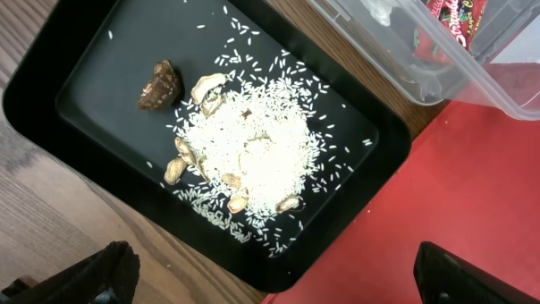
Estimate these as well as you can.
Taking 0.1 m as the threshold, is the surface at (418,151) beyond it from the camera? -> Yes
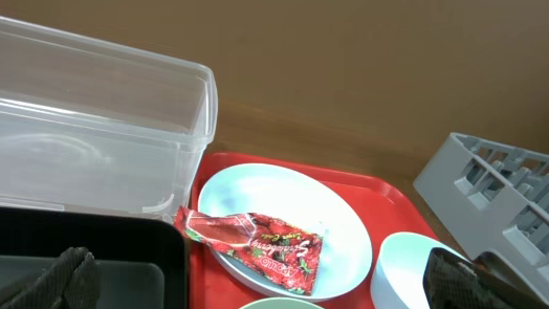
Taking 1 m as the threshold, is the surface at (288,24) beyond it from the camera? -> No
